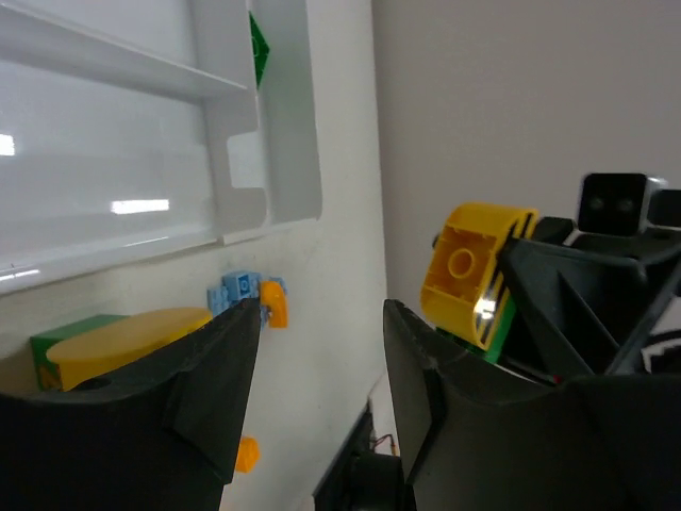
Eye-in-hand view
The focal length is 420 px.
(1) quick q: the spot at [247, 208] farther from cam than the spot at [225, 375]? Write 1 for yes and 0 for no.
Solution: 1
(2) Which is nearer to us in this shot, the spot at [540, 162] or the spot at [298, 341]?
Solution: the spot at [298, 341]
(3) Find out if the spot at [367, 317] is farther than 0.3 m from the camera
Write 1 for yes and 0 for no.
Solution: 1
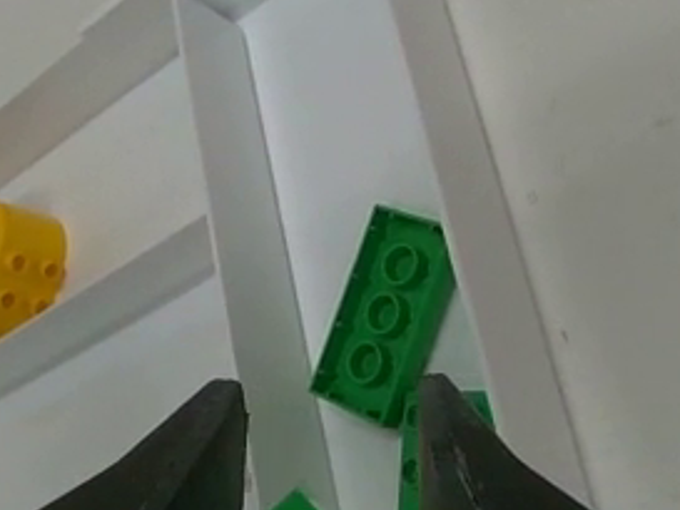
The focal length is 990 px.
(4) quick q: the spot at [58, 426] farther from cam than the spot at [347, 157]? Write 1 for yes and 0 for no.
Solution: 1
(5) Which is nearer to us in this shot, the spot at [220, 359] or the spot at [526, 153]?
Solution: the spot at [526, 153]
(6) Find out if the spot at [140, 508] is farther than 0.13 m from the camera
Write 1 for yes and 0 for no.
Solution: 0
